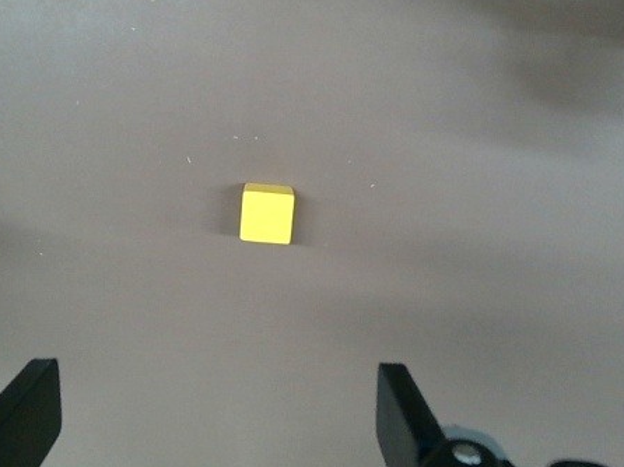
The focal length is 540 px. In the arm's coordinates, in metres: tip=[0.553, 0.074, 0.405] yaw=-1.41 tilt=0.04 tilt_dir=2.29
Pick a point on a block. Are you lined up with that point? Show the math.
Block: at (269, 214)
Going straight down, the gripper lands at: (258, 188)
Gap right in the picture: about 0.011 m
Gap up in the picture: about -0.025 m
Picture right, in the arm's axes = (cos(yaw), sin(yaw)) = (cos(-1.41), sin(-1.41)) = (0.160, -0.987)
Picture up, in the arm's axes = (-sin(yaw), cos(yaw)) = (0.987, 0.160)
Move = gap right * picture right + gap up * picture up = 0.011 * (0.160, -0.987) + (-0.025) * (0.987, 0.160) = (-0.023, -0.015) m
New position = tip + move = (0.553, 0.074) + (-0.023, -0.015) = (0.530, 0.059) m
Length of the move = sqrt((-0.023)^2 + (-0.015)^2) = 0.027 m
Lined up (within 0.02 m)? 0.027 >= 0.02, so no
